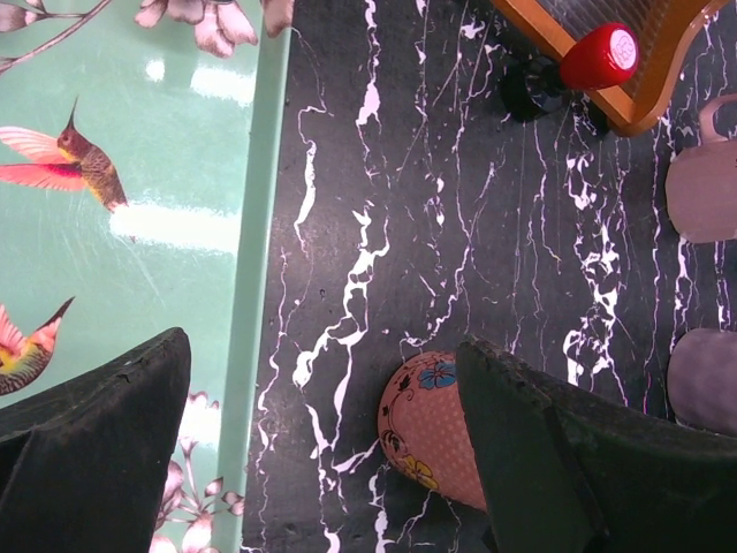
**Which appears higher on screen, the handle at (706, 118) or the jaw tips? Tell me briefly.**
The handle at (706, 118) is higher in the 2D image.

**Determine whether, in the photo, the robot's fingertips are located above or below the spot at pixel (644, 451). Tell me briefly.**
In the photo, the robot's fingertips are above the spot at pixel (644, 451).

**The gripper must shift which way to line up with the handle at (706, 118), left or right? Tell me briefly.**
Hmm, right.

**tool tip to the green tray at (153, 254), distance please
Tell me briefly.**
The gap is 13.1 centimeters.

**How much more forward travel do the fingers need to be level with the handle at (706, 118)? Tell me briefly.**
29.1 centimeters or so.

